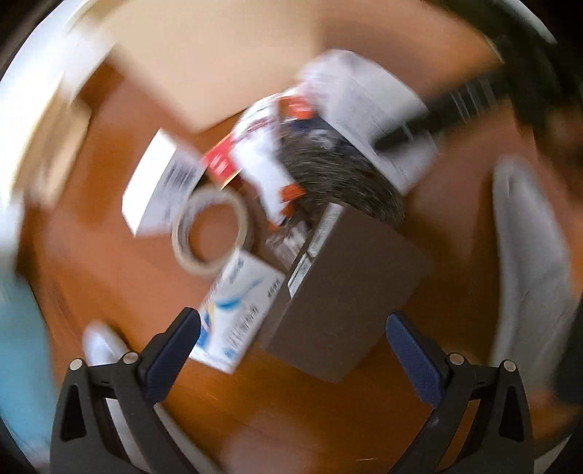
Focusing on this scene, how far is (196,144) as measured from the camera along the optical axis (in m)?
0.292

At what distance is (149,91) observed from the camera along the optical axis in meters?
0.350

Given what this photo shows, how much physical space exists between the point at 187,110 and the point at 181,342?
0.925ft

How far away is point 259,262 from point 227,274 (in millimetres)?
37

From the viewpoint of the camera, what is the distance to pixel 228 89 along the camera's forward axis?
0.757 feet

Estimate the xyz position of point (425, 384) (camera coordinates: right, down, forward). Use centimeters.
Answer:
(5.6, 5.7, 6.6)

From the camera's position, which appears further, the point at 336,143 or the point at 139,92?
the point at 139,92

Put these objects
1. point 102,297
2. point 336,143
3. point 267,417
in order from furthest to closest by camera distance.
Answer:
point 102,297 → point 267,417 → point 336,143

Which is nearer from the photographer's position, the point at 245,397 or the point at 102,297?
the point at 245,397

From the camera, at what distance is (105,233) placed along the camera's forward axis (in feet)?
0.990

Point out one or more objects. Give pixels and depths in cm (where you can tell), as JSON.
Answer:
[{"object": "tape roll", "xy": [211, 233], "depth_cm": 26.1}, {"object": "blue-and-white box", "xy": [241, 310], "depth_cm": 22.2}, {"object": "white box", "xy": [160, 190], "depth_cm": 22.1}, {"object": "grey box", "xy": [350, 292]}]

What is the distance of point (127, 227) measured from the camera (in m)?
0.292

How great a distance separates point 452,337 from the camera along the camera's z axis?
0.201 meters

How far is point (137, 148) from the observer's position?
31.8 centimetres

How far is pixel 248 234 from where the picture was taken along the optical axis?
0.805ft

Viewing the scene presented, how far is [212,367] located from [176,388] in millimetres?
82

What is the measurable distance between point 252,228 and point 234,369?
173mm

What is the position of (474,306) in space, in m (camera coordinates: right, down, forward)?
(0.232, 0.076, 0.201)
